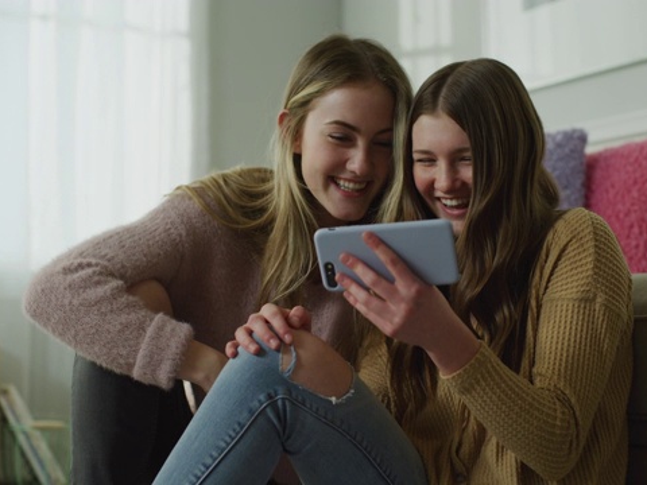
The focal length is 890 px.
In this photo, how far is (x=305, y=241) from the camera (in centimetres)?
145

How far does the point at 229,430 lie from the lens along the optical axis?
40.7 inches

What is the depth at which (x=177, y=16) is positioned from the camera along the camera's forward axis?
10.6ft

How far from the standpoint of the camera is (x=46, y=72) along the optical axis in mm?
2940

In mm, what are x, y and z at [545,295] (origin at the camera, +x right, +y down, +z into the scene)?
(266, 64, 1068)

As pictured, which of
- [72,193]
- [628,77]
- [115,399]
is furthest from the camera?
[72,193]

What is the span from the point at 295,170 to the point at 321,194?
80 millimetres

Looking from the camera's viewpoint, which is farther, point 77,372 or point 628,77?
point 628,77

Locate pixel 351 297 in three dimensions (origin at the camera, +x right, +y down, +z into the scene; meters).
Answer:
(0.03, 0.06, 0.98)

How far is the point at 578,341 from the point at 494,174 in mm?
249

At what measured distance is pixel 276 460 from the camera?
108 cm

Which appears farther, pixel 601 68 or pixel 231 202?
pixel 601 68

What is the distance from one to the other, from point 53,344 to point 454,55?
5.34 feet

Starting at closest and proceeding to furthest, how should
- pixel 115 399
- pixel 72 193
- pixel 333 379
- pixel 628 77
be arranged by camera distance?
1. pixel 333 379
2. pixel 115 399
3. pixel 628 77
4. pixel 72 193

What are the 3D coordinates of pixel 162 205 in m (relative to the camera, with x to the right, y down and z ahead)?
(-0.27, -0.06, 1.51)

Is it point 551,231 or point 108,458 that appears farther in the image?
point 108,458

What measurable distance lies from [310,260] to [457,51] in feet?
5.64

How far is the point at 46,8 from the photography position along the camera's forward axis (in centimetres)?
295

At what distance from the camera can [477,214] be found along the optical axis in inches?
44.7

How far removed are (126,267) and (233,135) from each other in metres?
2.06

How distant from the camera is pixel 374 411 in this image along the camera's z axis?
1.10 meters

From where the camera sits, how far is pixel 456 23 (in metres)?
2.97

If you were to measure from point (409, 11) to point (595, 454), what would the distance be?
7.95ft
